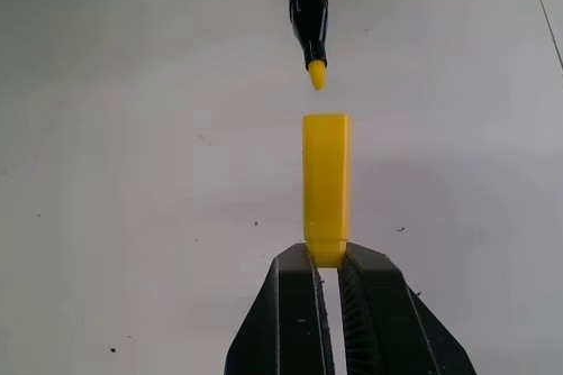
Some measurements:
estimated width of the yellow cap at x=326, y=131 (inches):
0.4
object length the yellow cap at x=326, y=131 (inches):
1.3
